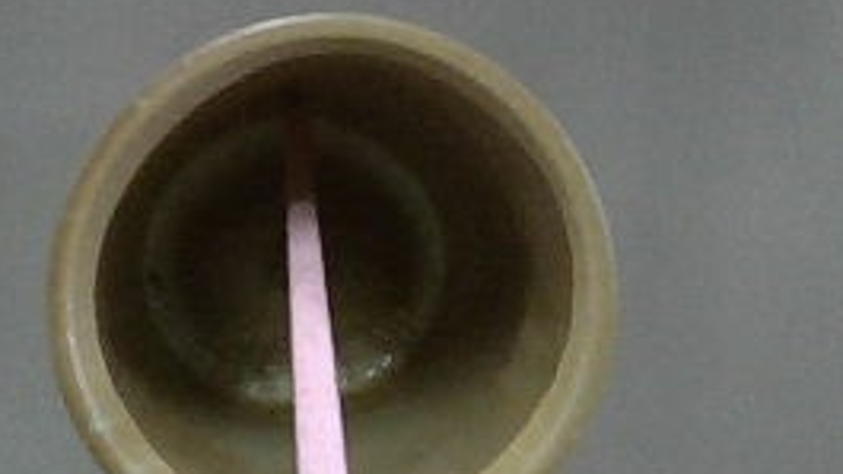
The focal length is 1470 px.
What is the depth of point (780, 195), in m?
0.344
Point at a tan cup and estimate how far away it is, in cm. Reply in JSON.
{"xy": [485, 167], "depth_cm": 24.7}
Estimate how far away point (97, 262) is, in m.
0.220
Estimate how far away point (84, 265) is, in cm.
21.7
